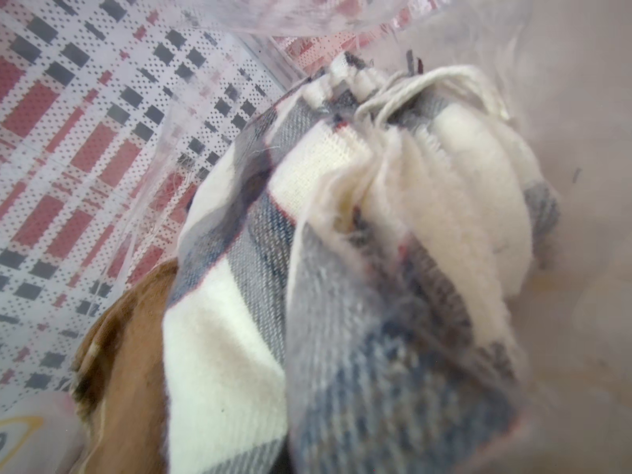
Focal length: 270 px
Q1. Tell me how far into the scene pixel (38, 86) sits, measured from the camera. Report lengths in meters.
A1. 0.368 meters

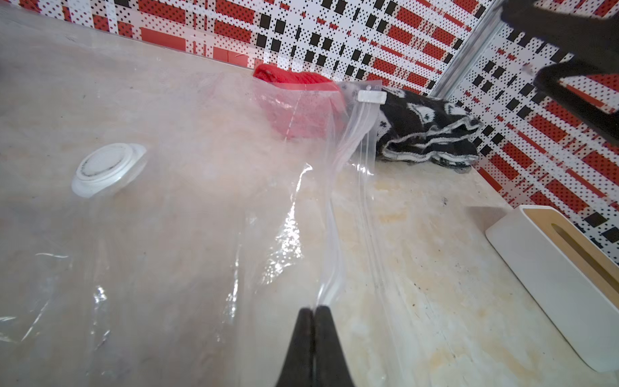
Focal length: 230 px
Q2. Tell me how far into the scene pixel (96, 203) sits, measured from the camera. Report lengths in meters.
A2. 0.176 meters

